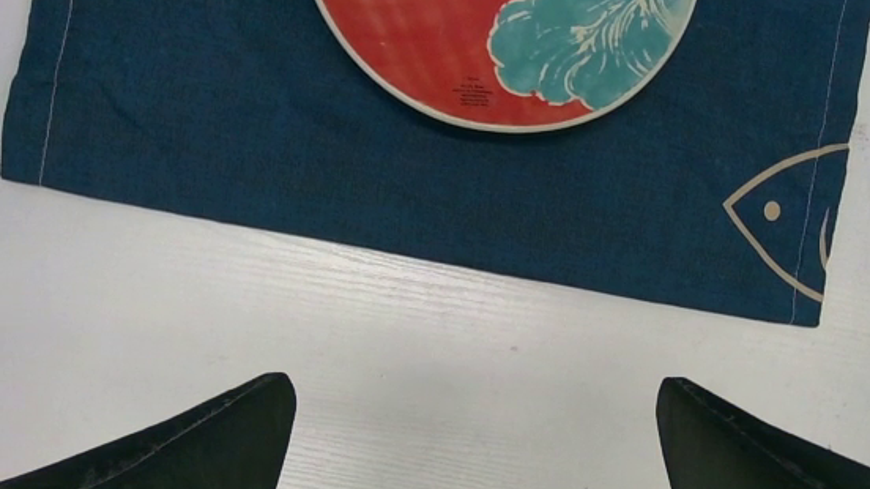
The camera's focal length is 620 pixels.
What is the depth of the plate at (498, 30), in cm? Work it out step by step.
Real size ≈ 18.4 cm
Opposite edges: (333, 30), (683, 30)
Size in the image = 683 − 333 = 350 px
Distance from the camera = focal length × real size / size in the image = 620 × 18.4 / 350 = 32.6 cm
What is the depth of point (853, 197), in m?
0.376
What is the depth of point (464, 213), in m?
0.339
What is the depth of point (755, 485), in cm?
9.4
